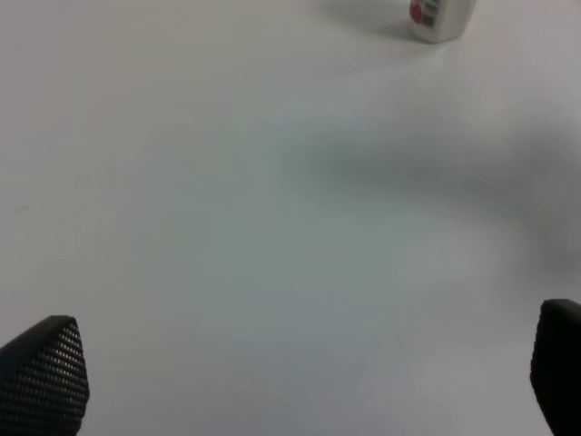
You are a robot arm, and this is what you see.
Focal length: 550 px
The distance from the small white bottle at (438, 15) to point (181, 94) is 24 cm.
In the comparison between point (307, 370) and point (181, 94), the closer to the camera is point (307, 370).
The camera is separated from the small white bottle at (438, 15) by 51 cm.
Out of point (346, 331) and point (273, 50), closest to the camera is point (346, 331).
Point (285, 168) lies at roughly 45 cm from the camera.
